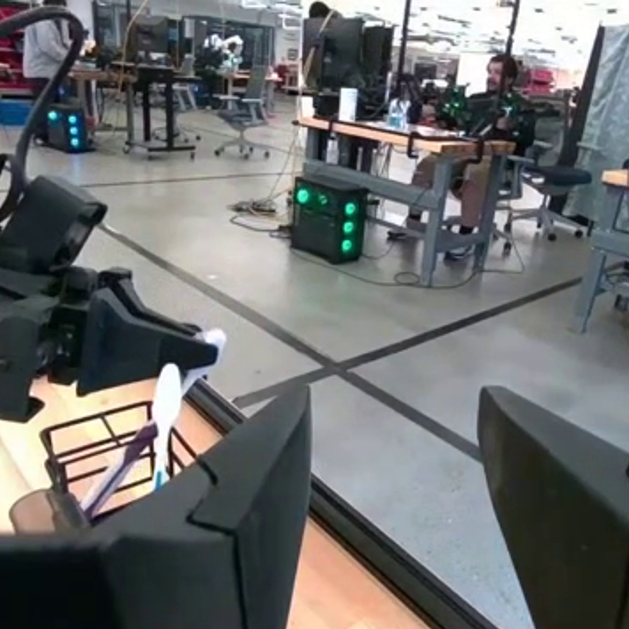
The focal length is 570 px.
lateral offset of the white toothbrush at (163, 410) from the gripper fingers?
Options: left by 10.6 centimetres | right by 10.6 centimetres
left by 10.6 centimetres
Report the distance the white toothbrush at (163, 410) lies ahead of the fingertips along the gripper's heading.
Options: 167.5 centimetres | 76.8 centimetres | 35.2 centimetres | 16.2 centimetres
16.2 centimetres
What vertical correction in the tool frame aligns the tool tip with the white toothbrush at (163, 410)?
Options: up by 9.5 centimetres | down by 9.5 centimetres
down by 9.5 centimetres
